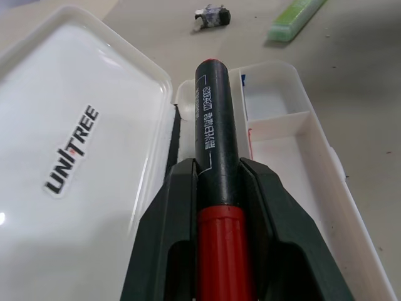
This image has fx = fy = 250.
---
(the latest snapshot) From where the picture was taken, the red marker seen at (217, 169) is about 8.8 centimetres away.
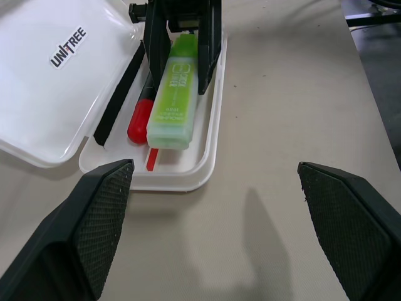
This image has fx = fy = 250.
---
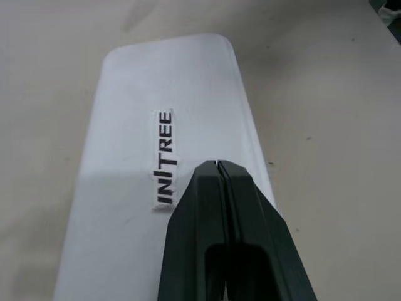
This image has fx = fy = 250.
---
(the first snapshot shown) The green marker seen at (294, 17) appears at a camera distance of 22.0 centimetres.
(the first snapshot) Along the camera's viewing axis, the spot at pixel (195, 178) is 8.3 centimetres out.
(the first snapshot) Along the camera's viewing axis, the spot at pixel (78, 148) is 12.2 centimetres out.
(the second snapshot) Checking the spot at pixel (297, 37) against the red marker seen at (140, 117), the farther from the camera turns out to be the spot at pixel (297, 37).
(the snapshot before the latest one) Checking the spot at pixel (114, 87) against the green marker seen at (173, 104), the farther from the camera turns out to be the spot at pixel (114, 87).
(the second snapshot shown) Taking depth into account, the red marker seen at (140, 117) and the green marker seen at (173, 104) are 3.3 centimetres apart.
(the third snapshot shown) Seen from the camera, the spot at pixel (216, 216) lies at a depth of 6.3 centimetres.
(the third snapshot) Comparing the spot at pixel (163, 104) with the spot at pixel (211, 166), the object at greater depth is the spot at pixel (163, 104).
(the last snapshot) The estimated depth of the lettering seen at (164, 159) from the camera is 10.5 centimetres.
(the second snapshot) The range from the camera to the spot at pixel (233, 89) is 19.4 centimetres.
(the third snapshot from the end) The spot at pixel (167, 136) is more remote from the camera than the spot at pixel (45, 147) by 5.0 centimetres.
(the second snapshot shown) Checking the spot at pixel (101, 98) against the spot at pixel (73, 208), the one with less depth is the spot at pixel (73, 208).
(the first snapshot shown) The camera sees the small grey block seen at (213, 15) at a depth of 26.1 centimetres.
